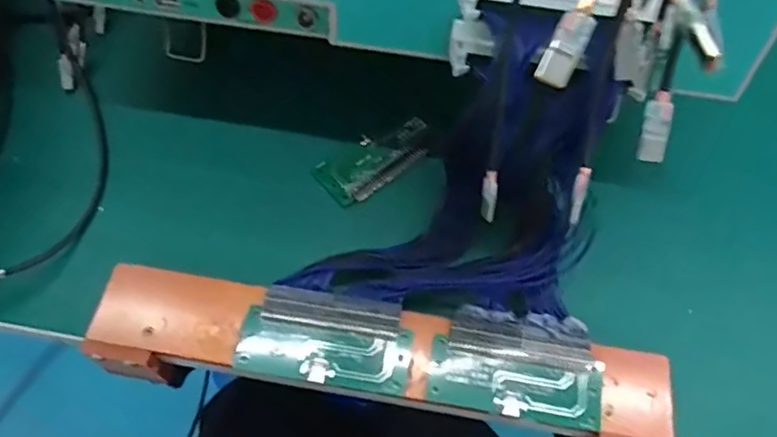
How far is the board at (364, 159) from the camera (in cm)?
41.0
